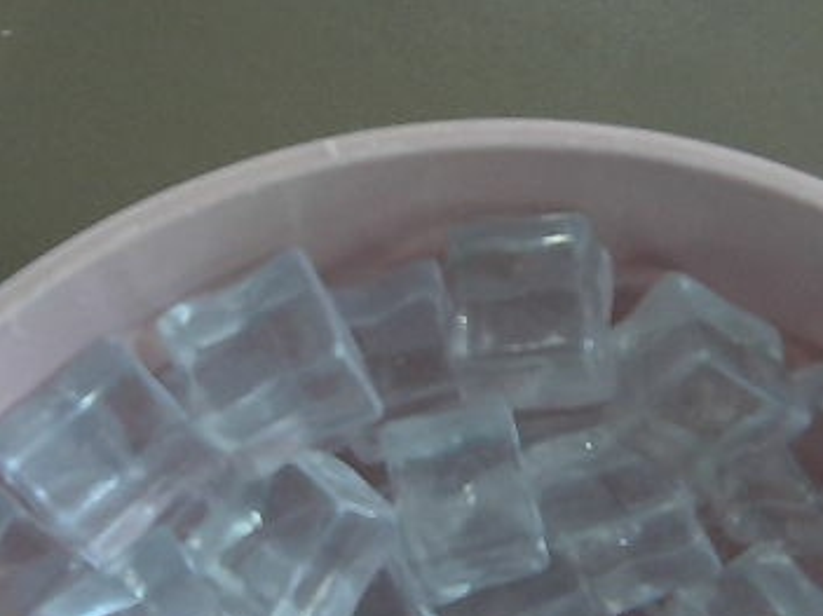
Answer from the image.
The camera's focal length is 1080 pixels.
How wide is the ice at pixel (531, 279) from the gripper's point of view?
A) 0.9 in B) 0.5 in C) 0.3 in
A)
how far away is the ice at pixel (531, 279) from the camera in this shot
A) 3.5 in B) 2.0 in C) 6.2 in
C)
